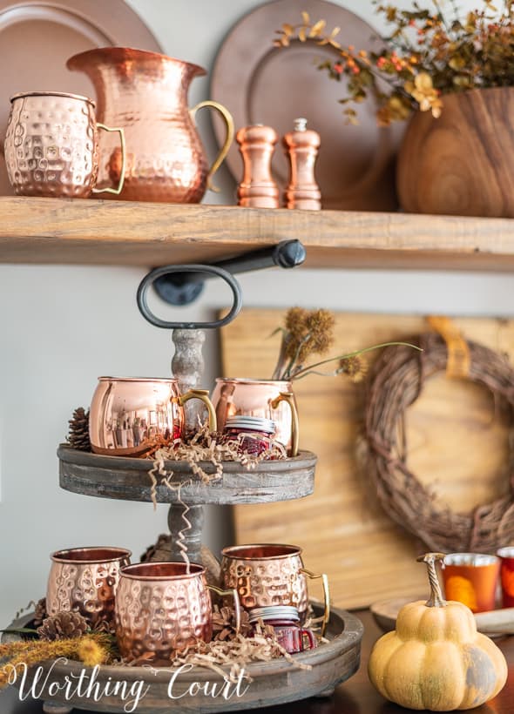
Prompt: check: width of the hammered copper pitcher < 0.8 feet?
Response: Yes

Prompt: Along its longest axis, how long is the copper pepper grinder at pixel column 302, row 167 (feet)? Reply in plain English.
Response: around 0.3 feet

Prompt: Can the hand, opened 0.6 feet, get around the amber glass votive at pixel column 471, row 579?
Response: Yes

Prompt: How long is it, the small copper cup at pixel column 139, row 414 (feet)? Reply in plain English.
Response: Estimated 0.4 feet.

